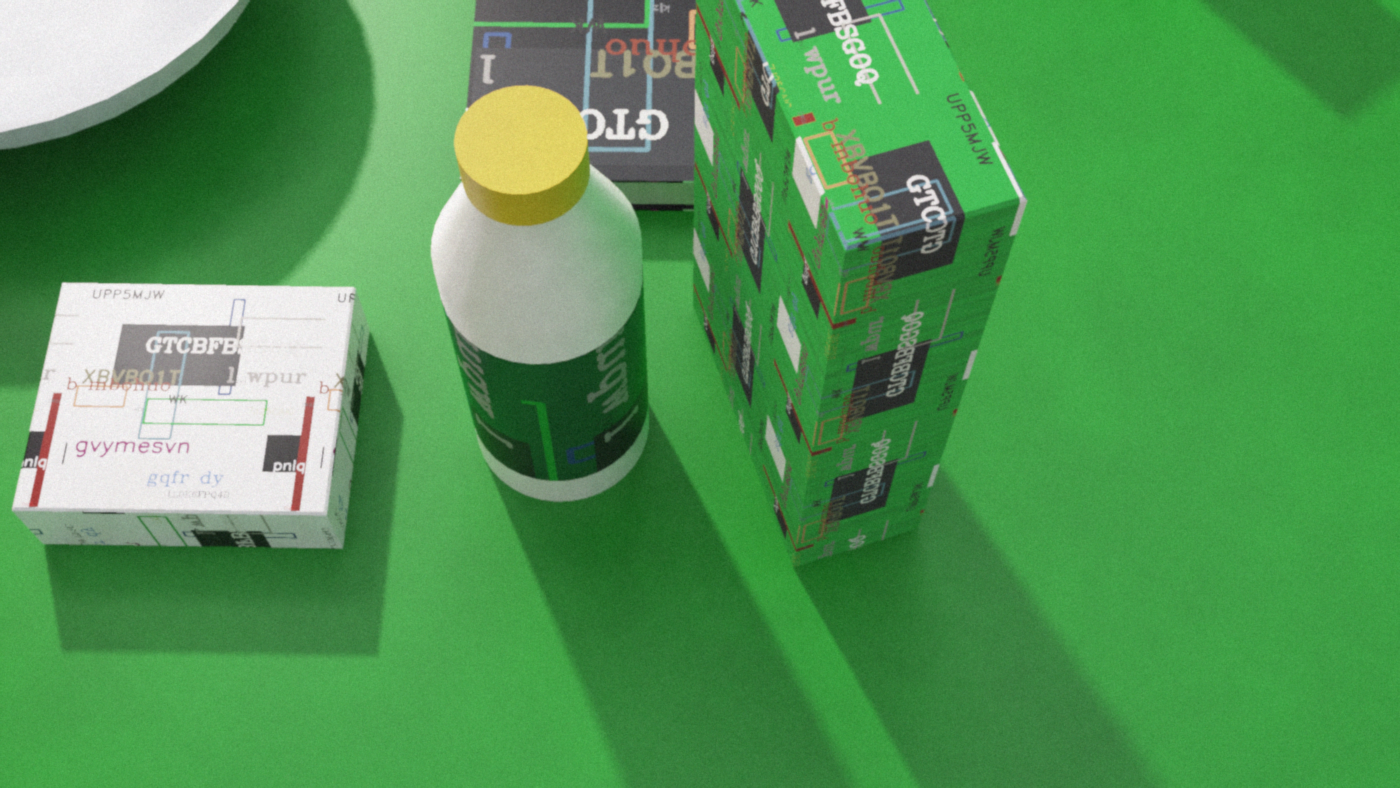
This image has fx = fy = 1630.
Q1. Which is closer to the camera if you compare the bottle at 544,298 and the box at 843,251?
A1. box

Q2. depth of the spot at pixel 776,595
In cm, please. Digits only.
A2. 47.4

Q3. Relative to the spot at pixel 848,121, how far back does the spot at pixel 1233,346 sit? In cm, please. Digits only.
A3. 17.6

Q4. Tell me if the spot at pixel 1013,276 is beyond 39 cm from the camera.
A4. Yes.

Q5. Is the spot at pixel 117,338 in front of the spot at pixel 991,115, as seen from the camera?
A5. Yes.

